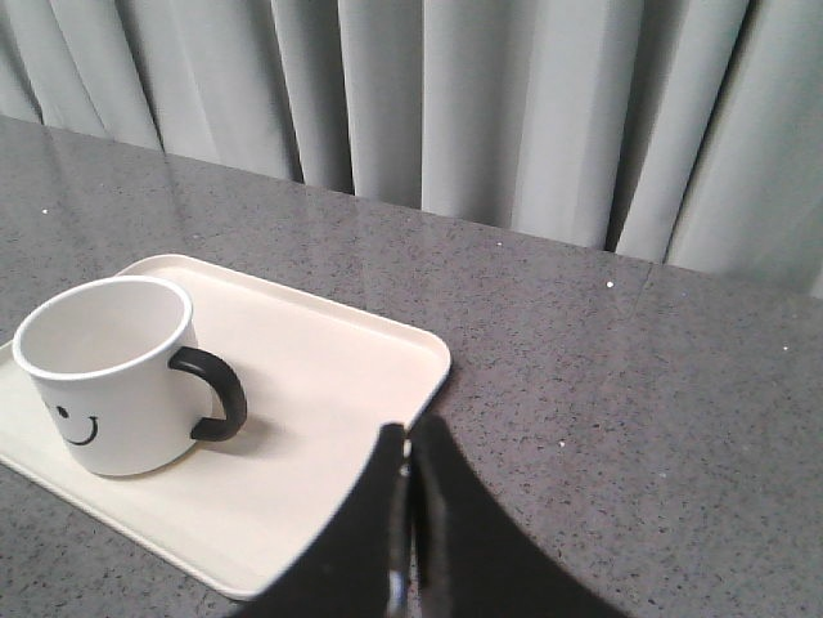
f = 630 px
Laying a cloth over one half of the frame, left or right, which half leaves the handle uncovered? right
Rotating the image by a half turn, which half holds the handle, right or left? right
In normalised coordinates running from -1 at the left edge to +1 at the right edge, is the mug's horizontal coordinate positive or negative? negative
